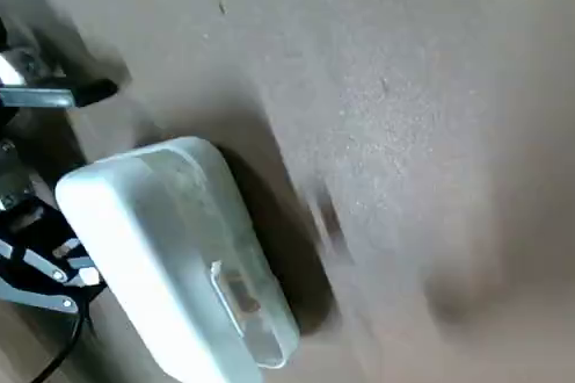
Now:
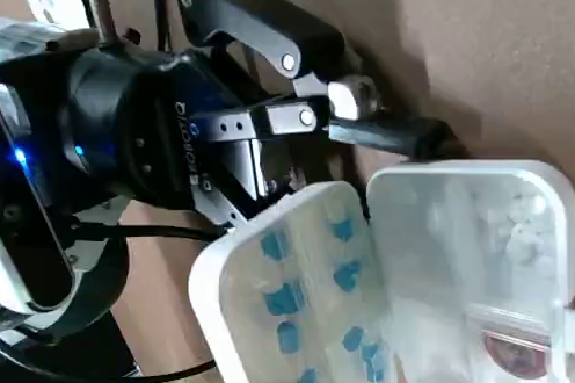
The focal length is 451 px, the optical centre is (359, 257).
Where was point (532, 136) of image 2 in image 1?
[190, 120]
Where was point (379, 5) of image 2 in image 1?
[58, 31]
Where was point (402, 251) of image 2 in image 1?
hidden
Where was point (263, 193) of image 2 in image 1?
[2, 207]
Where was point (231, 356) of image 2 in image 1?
out of view
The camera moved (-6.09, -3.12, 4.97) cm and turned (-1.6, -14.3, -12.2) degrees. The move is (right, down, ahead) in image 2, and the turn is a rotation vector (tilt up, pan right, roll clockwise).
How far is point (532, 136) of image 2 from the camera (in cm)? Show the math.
Match in image 1: (190, 120)
Lens distortion: small
With the camera's turn undone = (190, 120) rotated by (1.6, 14.3, 12.2) degrees = (340, 94)
Disparity in x = 340 − 532 = -192 px
Pixels from centre = 340 − 359 = -19 px
Depth = (focal length × move right − pixels from centre × move ahead) / disparity = (451 × (-6.09) − (-19) × 4.97) / (-192) = (-2746.59 − (-94.43)) / (-192) = -2652.16 / (-192) = 13.8 cm
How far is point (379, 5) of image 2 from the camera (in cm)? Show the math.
Match in image 1: (58, 31)
Lens distortion: small
With the camera's turn undone = (58, 31) rotated by (1.6, 14.3, 12.2) degrees = (244, -2)
Disparity in x = 244 − 379 = -135 px
Pixels from centre = 244 − 359 = -115 px
Depth = (focal length × move right − pixels from centre × move ahead) / disparity = (451 × (-6.09) − (-115) × 4.97) / (-135) = (-2746.59 − (-571.55)) / (-135) = -2175.04 / (-135) = 16.1 cm
